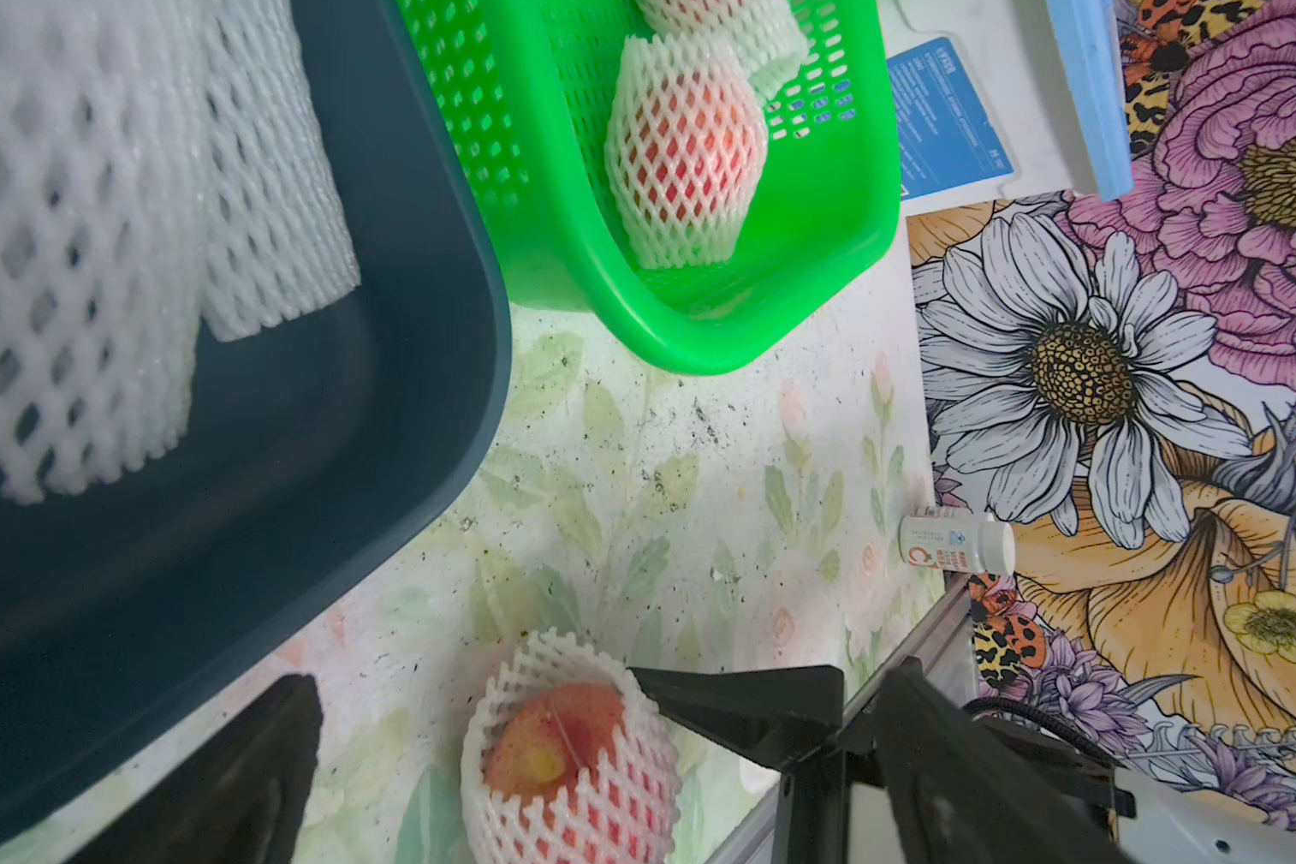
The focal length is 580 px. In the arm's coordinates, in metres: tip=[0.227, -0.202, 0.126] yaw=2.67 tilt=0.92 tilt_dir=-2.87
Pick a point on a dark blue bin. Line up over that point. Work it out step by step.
Dark blue bin: pixel (14, 640)
Going straight down, the gripper lands at: (336, 585)
Offset right in the picture ≈ -0.071 m
Offset up in the picture ≈ 0.000 m
Picture right, in the arm's axes = (cos(yaw), sin(yaw)) = (cos(2.67), sin(2.67)) = (-0.891, 0.454)
Picture up, in the arm's axes = (-sin(yaw), cos(yaw)) = (-0.454, -0.891)
Move = offset right × picture right + offset up × picture up = -0.071 × (-0.891, 0.454) + 0.000 × (-0.454, -0.891) = (0.063, -0.032) m
Target = tip + move = (0.227, -0.202) + (0.063, -0.032) = (0.290, -0.234) m
Length of the move = √(0.063² + (-0.032)²) = 0.071 m
Lined up before moving (within 0.02 m)? 0.071 ≥ 0.02, so no
